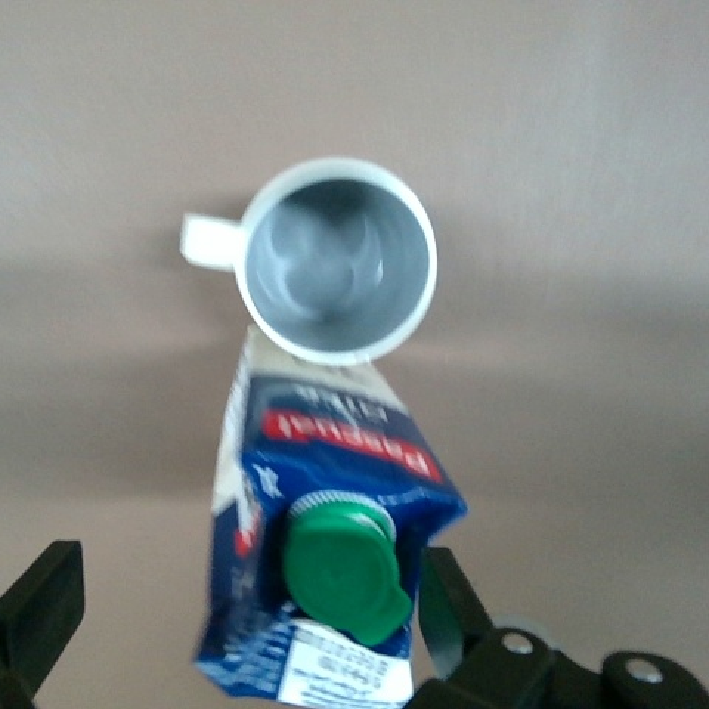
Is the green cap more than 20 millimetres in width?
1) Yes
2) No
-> 1)
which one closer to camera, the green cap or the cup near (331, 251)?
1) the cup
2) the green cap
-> 2)
